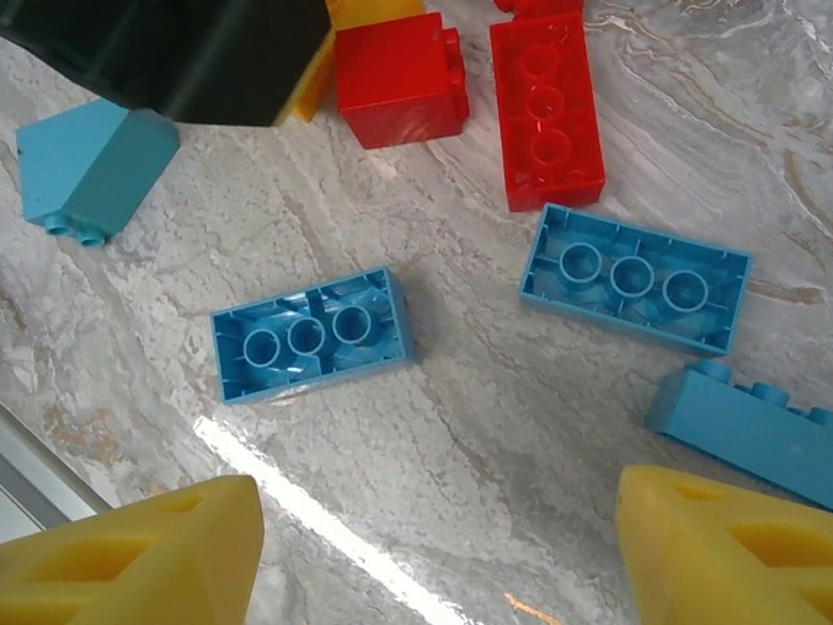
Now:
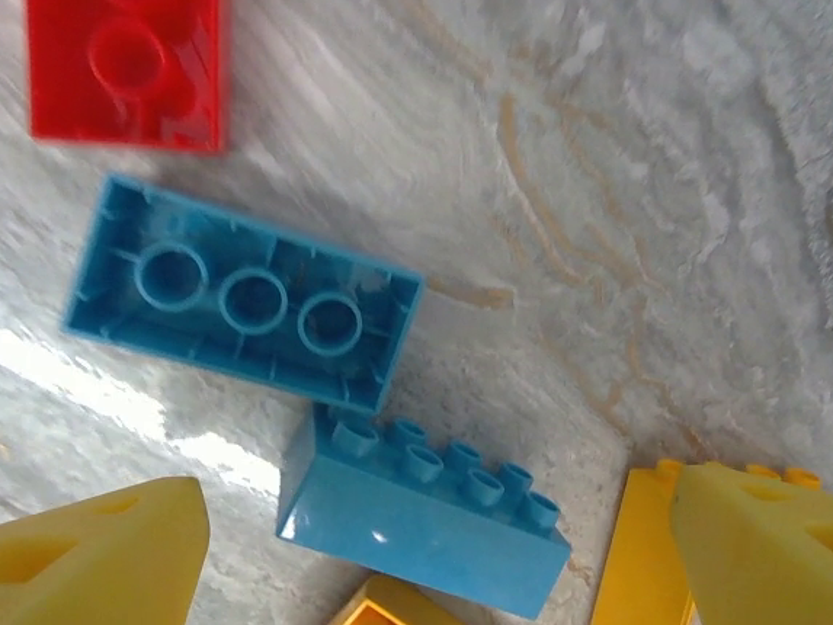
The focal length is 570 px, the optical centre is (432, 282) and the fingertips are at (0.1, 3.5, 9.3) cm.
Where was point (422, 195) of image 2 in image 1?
[732, 223]
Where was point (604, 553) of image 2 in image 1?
out of view
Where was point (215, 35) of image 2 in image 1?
[595, 129]
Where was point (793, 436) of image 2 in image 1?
out of view
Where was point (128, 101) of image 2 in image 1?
[551, 168]
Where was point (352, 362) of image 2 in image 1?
[702, 323]
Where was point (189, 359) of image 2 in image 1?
[593, 312]
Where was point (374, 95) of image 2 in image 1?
[689, 163]
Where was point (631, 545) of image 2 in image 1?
out of view
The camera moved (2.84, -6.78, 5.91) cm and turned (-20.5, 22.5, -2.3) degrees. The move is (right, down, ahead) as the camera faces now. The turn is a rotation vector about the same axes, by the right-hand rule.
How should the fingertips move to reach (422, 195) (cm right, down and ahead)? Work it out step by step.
In image 1: (732, 223)
Lens distortion: small
Without the rotation = (732, 223) rotated by (20.5, -22.5, 2.3) degrees = (504, 26)
Disparity in y = 26 − 195 = -169 px
Pixels from centre = 26 − 282 = -256 px
Depth = (focal length × move down − pixels from centre × move ahead) / disparity = (570 × (-6.78) − (-256) × 5.91) / (-169) = (-3864.6 − (-1512.96)) / (-169) = -2351.64 / (-169) = 13.9 cm
Right of the camera = (x − centre x) × depth / focal length = (422 − 432) × 13.9 / 570 = -0.2 cm
Down from the camera = (y − centre y) × depth / focal length = (195 − 282) × 13.9 / 570 = -2.1 cm
From the fingertips = (right, down, depth) − fingertips = (-0.2, -2.1, 13.9) − (0.1, 3.5, 9.3) = (-0.3, -5.6, 4.6) cm
If I closed now, would that point be between the fingertips? no
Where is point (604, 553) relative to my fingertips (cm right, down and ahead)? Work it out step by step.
In image 1: out of view, so can't triangulate
Depth by eye ≈ 16.7 cm
Right of the camera = (x − centre x) × depth / focal length = (604 − 432) × 16.7 / 570 = 5.0 cm
Down from the camera = (y − centre y) × depth / focal length = (553 − 282) × 16.7 / 570 = 7.9 cm
From the fingertips = (right, down, depth) − fingertips = (5.0, 7.9, 16.7) − (0.1, 3.5, 9.3) = (4.9, 4.4, 7.4) cm
If I closed now, would that point be between the fingertips? no
